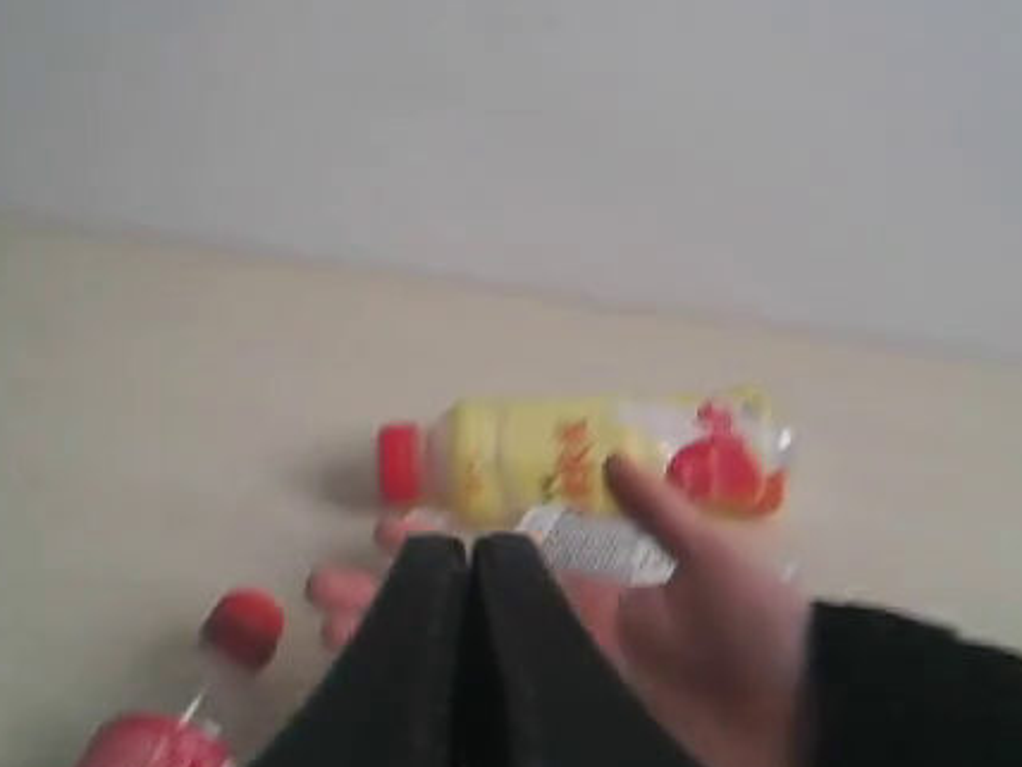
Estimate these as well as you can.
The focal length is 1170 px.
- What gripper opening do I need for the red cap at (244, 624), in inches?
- 1.1in.
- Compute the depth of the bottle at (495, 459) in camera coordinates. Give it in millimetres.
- 557mm.
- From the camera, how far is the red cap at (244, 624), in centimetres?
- 48.4cm.
